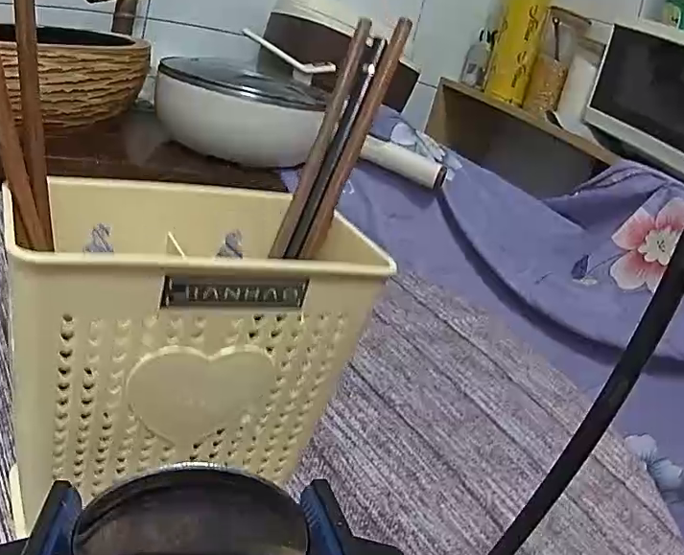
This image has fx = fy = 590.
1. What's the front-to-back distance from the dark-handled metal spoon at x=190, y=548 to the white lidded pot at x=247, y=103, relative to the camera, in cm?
about 69.0 cm
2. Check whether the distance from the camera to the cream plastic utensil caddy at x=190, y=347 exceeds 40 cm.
nope
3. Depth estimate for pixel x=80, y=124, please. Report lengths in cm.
about 77.1 cm
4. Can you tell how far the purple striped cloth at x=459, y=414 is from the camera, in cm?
about 44.5 cm
